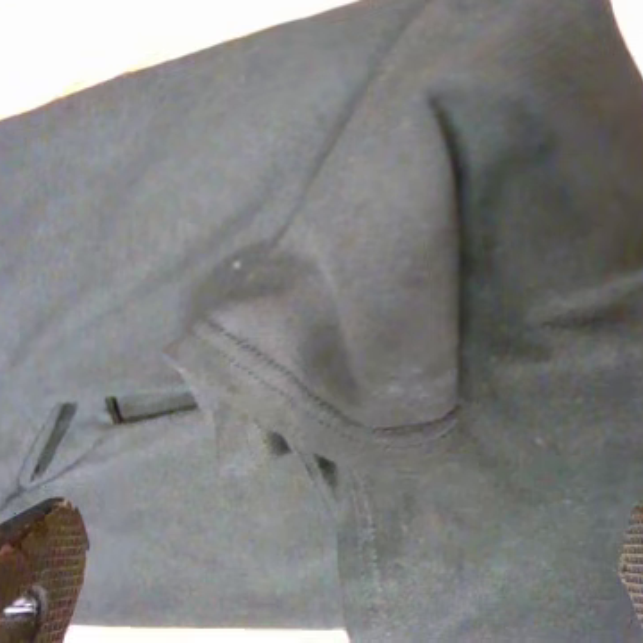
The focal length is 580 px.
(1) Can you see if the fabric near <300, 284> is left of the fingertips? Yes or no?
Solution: yes
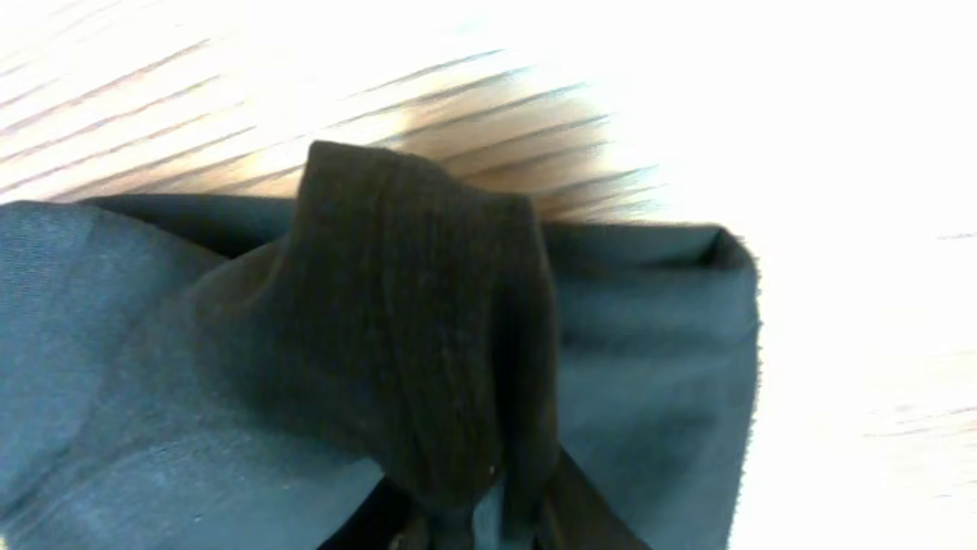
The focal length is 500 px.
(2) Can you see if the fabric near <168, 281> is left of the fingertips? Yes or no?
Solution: yes
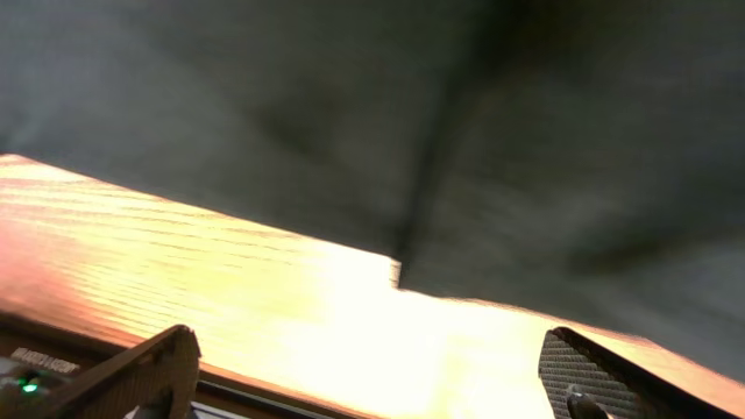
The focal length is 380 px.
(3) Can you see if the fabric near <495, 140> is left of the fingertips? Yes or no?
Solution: no
